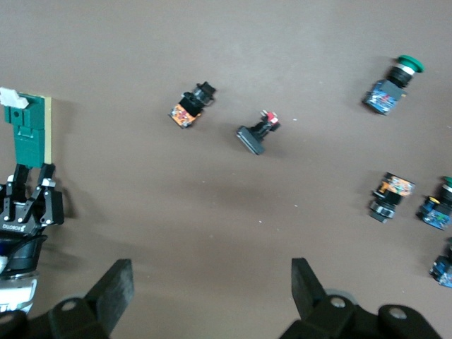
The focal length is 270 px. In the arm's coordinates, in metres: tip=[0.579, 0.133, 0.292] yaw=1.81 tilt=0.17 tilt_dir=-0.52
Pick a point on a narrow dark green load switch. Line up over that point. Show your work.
Narrow dark green load switch: at (29, 116)
Where the gripper would land: (240, 163)
Gap right in the picture ≈ -0.327 m
Gap up in the picture ≈ 0.084 m
Picture right, in the arm's axes = (cos(yaw), sin(yaw)) = (cos(1.81), sin(1.81)) = (-0.237, 0.972)
Picture up, in the arm's axes = (-sin(yaw), cos(yaw)) = (-0.972, -0.237)
Move = gap right × picture right + gap up × picture up = -0.327 × (-0.237, 0.972) + 0.084 × (-0.972, -0.237) = (-0.004, -0.338) m
Target = tip + move = (0.579, 0.133) + (-0.004, -0.338) = (0.575, -0.205) m
Distance to move = √((-0.004)² + (-0.338)²) = 0.338 m
Lined up before moving (within 0.02 m)? 0.338 ≥ 0.02, so no
